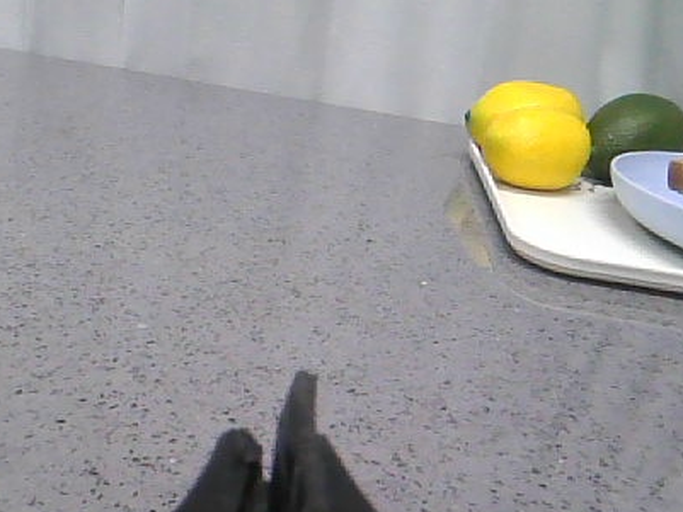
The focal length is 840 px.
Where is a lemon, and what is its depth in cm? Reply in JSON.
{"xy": [537, 148], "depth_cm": 54.0}
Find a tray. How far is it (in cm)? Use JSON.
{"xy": [574, 230], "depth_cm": 50.5}
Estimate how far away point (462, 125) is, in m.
0.75
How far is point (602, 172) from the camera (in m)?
0.61
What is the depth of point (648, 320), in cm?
39.9
